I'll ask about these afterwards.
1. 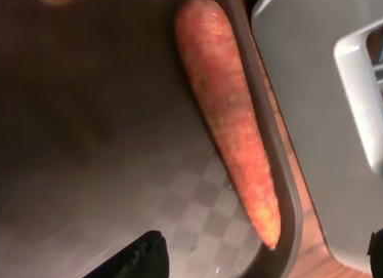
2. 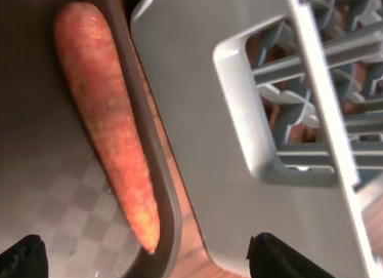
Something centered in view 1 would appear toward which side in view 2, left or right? left
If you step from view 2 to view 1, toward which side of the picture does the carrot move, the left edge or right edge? right edge
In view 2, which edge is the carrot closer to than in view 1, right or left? left
